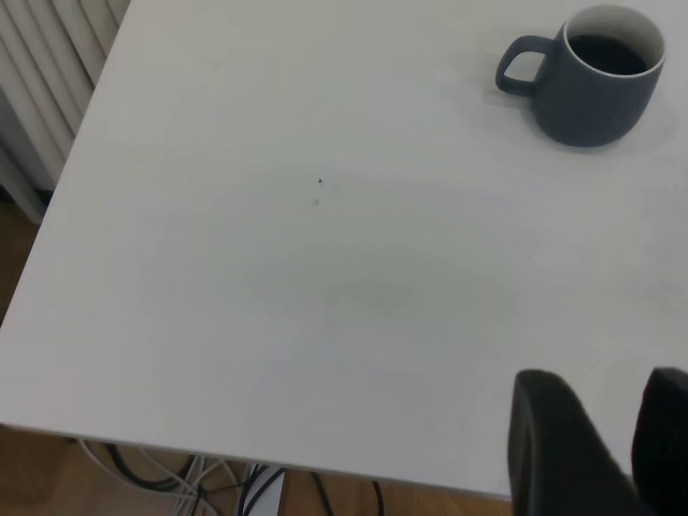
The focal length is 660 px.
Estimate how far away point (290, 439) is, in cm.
46.7
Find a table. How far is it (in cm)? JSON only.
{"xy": [270, 323], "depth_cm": 50.7}
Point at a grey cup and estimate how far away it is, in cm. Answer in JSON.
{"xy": [597, 76], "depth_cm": 50.5}
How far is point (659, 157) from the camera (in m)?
0.57
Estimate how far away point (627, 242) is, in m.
0.54
